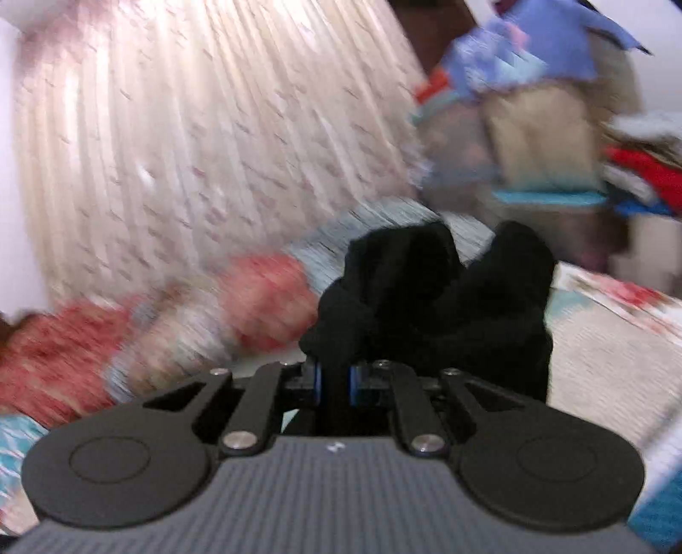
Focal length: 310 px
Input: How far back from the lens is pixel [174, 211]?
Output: 112.5 centimetres
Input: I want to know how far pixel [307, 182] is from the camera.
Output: 125.4 centimetres
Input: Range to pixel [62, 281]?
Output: 101.7 centimetres
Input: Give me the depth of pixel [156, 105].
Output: 101.1 centimetres
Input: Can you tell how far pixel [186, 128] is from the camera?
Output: 107.2 centimetres
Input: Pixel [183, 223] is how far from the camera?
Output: 114.3 centimetres
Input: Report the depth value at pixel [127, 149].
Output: 101.6 centimetres
